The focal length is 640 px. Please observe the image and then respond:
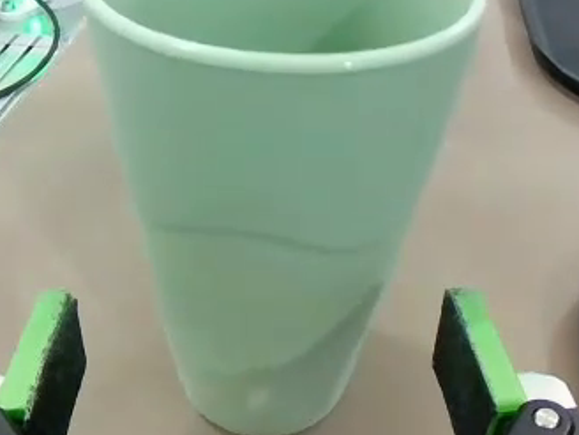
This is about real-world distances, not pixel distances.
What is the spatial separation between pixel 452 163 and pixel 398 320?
0.110m

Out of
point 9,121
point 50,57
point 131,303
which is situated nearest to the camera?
point 131,303

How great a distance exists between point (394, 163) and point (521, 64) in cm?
33.2

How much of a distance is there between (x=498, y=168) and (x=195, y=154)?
0.823ft

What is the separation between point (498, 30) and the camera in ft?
1.444

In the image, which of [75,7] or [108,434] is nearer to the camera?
[108,434]

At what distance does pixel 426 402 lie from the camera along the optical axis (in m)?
0.232

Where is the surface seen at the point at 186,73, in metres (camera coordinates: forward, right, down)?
(0.101, -0.017, -0.023)

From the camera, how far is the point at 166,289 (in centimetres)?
16.4

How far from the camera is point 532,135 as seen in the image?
0.352m

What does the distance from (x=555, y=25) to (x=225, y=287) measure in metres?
0.407

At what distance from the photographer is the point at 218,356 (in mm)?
175

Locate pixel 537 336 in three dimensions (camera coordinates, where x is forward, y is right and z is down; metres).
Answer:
(0.254, 0.105, 0.052)

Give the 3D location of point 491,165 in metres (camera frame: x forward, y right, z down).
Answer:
(0.332, 0.109, -0.027)

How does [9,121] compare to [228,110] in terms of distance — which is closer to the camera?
[228,110]

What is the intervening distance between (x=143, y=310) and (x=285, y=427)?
0.263ft

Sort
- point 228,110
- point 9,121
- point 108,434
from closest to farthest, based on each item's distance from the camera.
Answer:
point 228,110
point 108,434
point 9,121

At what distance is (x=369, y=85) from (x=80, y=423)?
6.91 inches

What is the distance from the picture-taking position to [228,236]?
0.130 m

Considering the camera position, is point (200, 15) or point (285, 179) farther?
point (200, 15)

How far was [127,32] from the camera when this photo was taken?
104mm

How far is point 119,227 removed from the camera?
0.286 meters

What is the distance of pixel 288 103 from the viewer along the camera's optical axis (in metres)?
0.102
